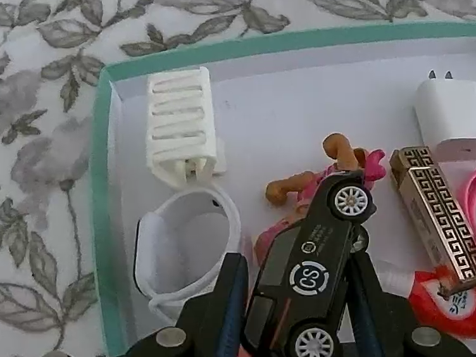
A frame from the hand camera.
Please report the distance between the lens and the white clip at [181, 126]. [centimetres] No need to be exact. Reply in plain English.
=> Seen from the camera, the white clip at [181, 126] lies at a depth of 16 cm.
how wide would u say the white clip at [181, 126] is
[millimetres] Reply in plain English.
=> Side to side, the width of the white clip at [181, 126] is about 31 mm.
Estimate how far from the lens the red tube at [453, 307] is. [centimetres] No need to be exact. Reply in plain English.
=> The depth of the red tube at [453, 307] is 16 cm.
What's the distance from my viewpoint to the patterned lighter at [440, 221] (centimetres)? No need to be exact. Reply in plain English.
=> The patterned lighter at [440, 221] appears at a camera distance of 17 cm.
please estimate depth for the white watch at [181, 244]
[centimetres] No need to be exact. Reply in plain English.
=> Seen from the camera, the white watch at [181, 244] lies at a depth of 19 cm.
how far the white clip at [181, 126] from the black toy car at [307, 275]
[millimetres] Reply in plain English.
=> The white clip at [181, 126] and the black toy car at [307, 275] sit about 93 mm from each other.
